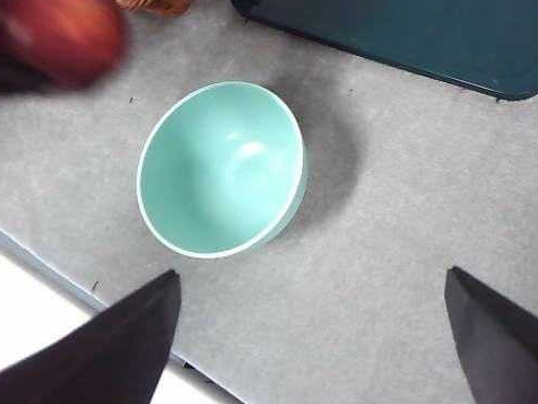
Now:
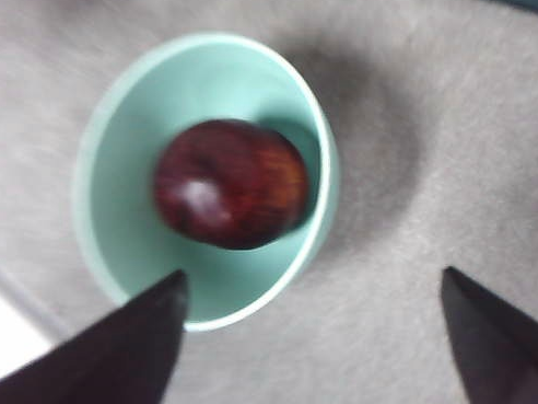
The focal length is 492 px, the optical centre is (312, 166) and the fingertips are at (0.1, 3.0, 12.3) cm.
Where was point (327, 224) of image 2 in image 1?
[297, 201]
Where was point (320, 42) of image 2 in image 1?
[293, 92]
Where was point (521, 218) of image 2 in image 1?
[418, 195]
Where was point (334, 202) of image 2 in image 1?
[302, 188]
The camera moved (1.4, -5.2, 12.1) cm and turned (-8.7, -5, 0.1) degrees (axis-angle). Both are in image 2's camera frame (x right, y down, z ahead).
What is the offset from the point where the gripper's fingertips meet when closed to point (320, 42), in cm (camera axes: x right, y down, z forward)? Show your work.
Same point in image 1: (293, 92)
Lens distortion: small
With the camera's turn undone = (293, 92) rotated by (8.7, 5, -0.1) degrees = (336, 13)
Parallax in y = 13 - 42 = -29 px
Pixels from centre = 13 - 166 = -153 px
Depth = (focal length * move down - pixels from centre * move ahead) / parallax = (492 * (-5.2) - (-153) * 12.1) / (-29) = (-2558.4 - (-1851.3)) / (-29) = -707.1 / (-29) = 24.4 cm
Right of the camera = (x - centre x) * depth / focal length = (320 - 312) * 24.4 / 492 = 0.4 cm
Down from the camera = (y - centre y) * depth / focal length = (42 - 166) * 24.4 / 492 = -6.1 cm
From the fingertips = (right, down, depth) - fingertips = (0.4, -6.1, 24.4) - (0.1, 3.0, 12.3) = (0.3, -9.1, 12.1) cm
Would the fingertips close on that exact spot? no
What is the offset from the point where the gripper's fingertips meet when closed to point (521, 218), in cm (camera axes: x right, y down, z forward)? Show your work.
Same point in image 1: (418, 195)
Lens distortion: small
With the camera's turn undone = (418, 195) rotated by (8.7, 5, -0.1) degrees = (464, 120)
Parallax in y = 120 - 218 = -98 px
Pixels from centre = 120 - 166 = -46 px
Depth = (focal length * move down - pixels from centre * move ahead) / parallax = (492 * (-5.2) - (-46) * 12.1) / (-98) = (-2558.4 - (-556.6)) / (-98) = -2001.8 / (-98) = 20.4 cm
Right of the camera = (x - centre x) * depth / focal length = (521 - 312) * 20.4 / 492 = 8.7 cm
Down from the camera = (y - centre y) * depth / focal length = (218 - 166) * 20.4 / 492 = 2.2 cm
From the fingertips = (right, down, depth) - fingertips = (8.7, 2.2, 20.4) - (0.1, 3.0, 12.3) = (8.6, -0.8, 8.1) cm
Would the fingertips close on that exact spot? no
